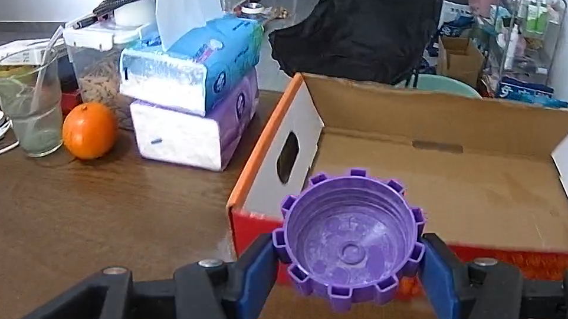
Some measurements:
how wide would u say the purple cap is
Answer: 48 millimetres
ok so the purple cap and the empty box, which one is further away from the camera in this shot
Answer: The empty box
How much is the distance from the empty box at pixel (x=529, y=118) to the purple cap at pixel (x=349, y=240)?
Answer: 376 millimetres
